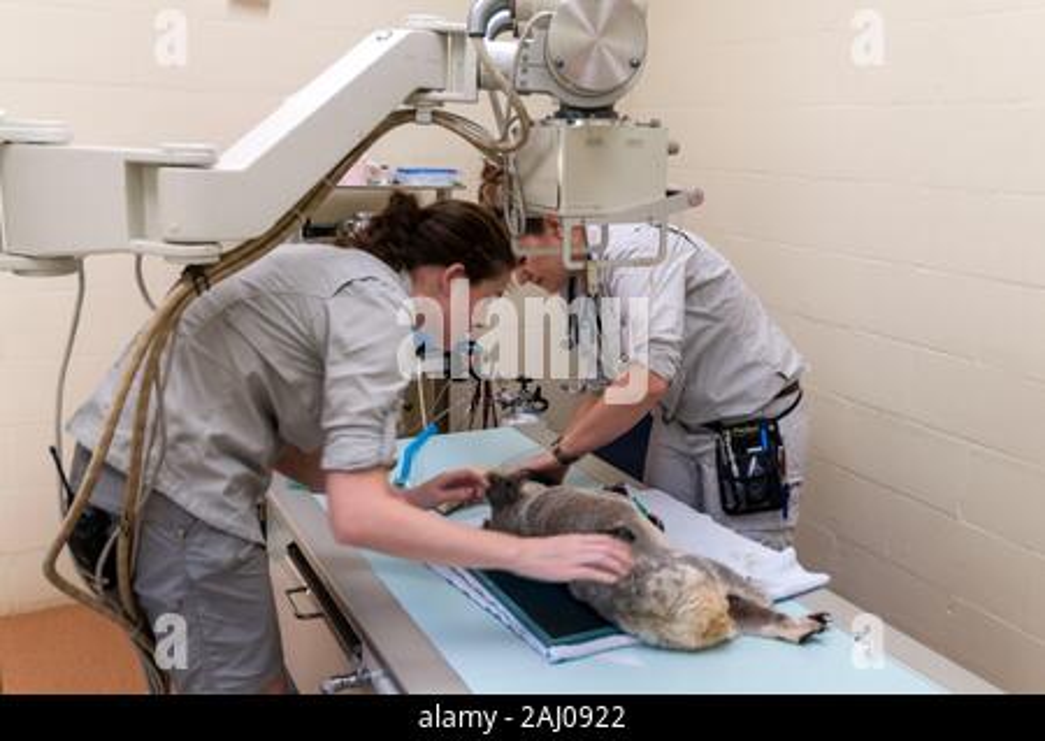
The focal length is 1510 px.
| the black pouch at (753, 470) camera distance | 329cm |
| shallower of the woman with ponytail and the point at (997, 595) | the woman with ponytail |
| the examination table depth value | 254cm |
